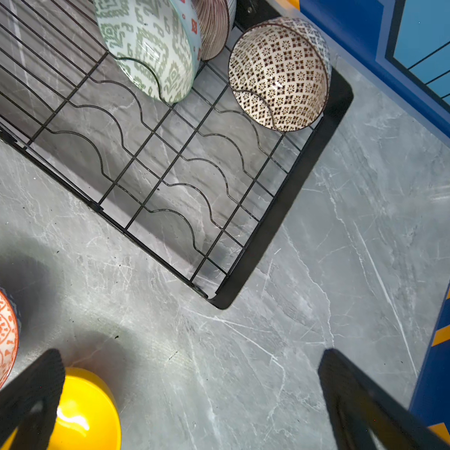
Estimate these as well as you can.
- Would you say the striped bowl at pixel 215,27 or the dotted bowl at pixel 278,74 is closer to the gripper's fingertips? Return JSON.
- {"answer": "striped bowl"}
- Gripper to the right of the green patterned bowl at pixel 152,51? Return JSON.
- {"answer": true}
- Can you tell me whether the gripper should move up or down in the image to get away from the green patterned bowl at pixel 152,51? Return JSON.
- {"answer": "down"}
